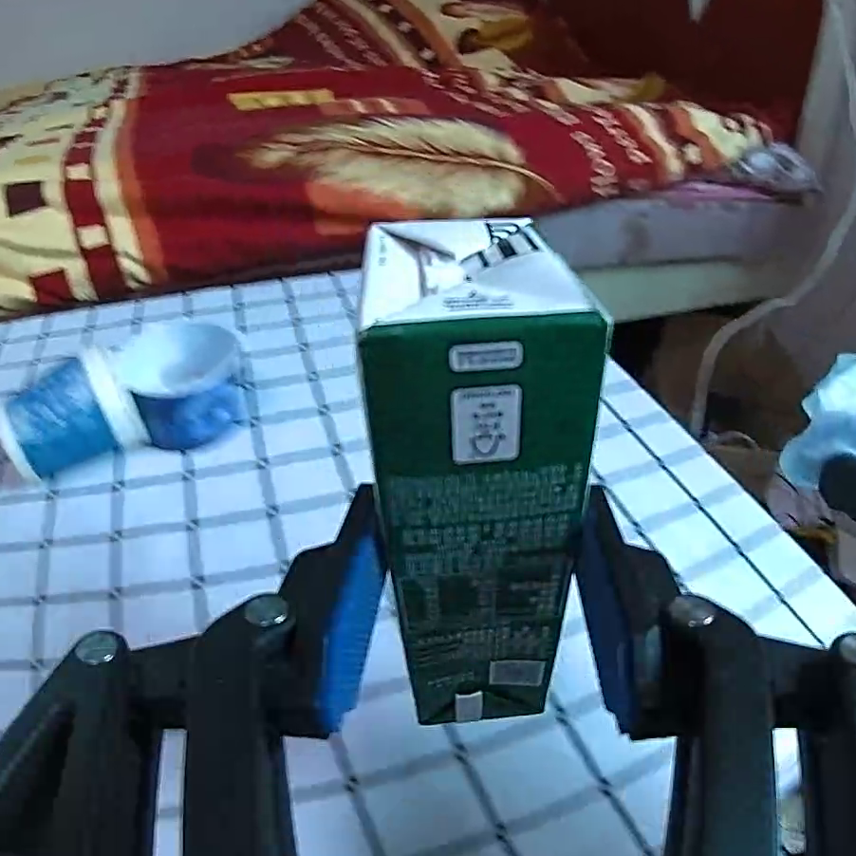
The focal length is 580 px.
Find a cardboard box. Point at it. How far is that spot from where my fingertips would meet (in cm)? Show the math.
Where the fingertips would meet: at (476, 503), depth: about 13.1 cm
Cardboard box: at (480, 342), depth: about 8.2 cm
Ahead = object depth - fingertip depth = 8.2 - 13.1 = -4.9 cm
Right of the fingertips: about 0.1 cm
Down from the fingertips: about -3.6 cm
Straight-line distance = sqrt(ahead^2 + right^2 + down^2) = sqrt((-4.9)^2 + 0.1^2 + (-3.6)^2) = 6.1 cm
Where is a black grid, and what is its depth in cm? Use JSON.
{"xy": [532, 821], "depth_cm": 16.7}
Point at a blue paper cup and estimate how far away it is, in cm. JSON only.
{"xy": [74, 415], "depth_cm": 26.6}
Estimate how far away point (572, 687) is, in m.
0.22
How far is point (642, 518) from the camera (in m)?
0.31
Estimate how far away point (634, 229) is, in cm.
77.1
